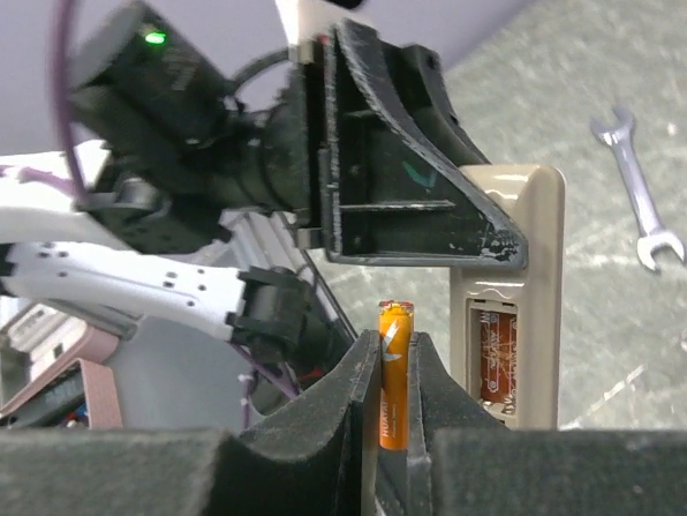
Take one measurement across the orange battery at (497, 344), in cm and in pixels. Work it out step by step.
True span ≈ 4.1 cm
Opposite edges: (497, 312), (497, 402)
Apparent span = 402 − 312 = 90 px
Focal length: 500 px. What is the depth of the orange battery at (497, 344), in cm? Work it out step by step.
Depth = focal length × true span / apparent span = 500 × 4.1 / 90 = 22.8 cm
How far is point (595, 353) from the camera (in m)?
0.49
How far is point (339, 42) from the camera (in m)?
0.20
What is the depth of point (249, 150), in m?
0.25
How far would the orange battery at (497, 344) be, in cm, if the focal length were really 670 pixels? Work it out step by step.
Depth = focal length × true span / apparent span = 670 × 4.1 / 90 = 30.5 cm
